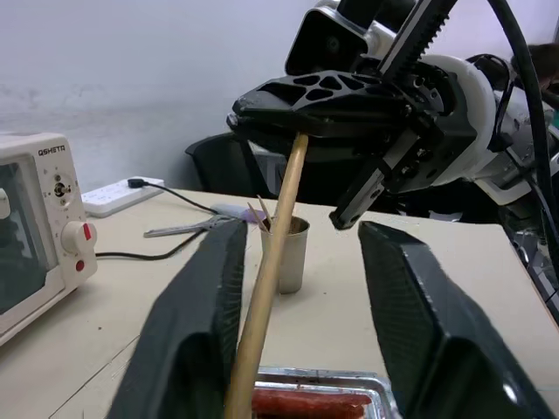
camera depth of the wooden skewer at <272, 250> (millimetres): 100
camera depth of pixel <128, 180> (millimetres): 750
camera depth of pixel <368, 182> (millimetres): 184
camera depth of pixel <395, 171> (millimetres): 173
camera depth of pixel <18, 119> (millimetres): 572
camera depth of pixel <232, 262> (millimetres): 80
